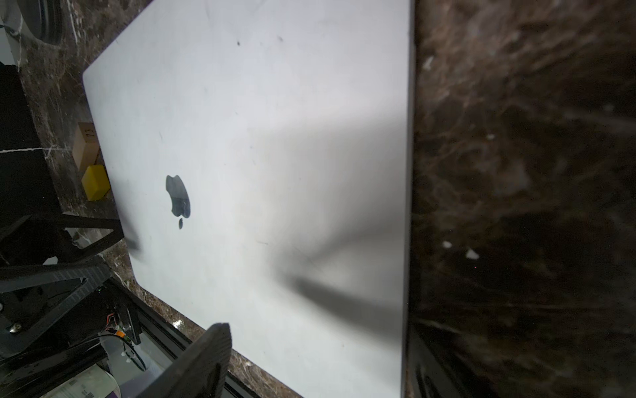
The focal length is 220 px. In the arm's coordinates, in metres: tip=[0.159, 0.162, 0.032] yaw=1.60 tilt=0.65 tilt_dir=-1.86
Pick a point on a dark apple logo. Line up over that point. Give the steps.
Dark apple logo: pixel (175, 187)
Where the gripper would land: (335, 309)
Gap right in the image ≈ -0.126 m
Gap up in the image ≈ 0.043 m
Image right, in the arm's axes = (cos(yaw), sin(yaw)) = (cos(1.60), sin(1.60)) = (-0.029, 1.000)
Image up, in the arm's axes = (-sin(yaw), cos(yaw)) = (-1.000, -0.029)
Move = gap right * image right + gap up * image up = -0.126 * (-0.029, 1.000) + 0.043 * (-1.000, -0.029) = (-0.039, -0.127) m
Target = tip + move = (0.159, 0.162) + (-0.039, -0.127) = (0.120, 0.035) m
Length of the move = sqrt((-0.039)^2 + (-0.127)^2) = 0.133 m
Lined up to begin with (within 0.02 m)? 0.133 >= 0.02, so no
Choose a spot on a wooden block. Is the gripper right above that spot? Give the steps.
Wooden block: pixel (87, 144)
Where the gripper would land: (335, 309)
Gap right in the image ≈ -0.325 m
Gap up in the image ≈ 0.067 m
Image right, in the arm's axes = (cos(yaw), sin(yaw)) = (cos(1.60), sin(1.60)) = (-0.029, 1.000)
Image up, in the arm's axes = (-sin(yaw), cos(yaw)) = (-1.000, -0.029)
Move = gap right * image right + gap up * image up = -0.325 * (-0.029, 1.000) + 0.067 * (-1.000, -0.029) = (-0.058, -0.327) m
Target = tip + move = (0.159, 0.162) + (-0.058, -0.327) = (0.101, -0.165) m
Length of the move = sqrt((-0.058)^2 + (-0.327)^2) = 0.332 m
Lined up (within 0.02 m)? 0.332 >= 0.02, so no
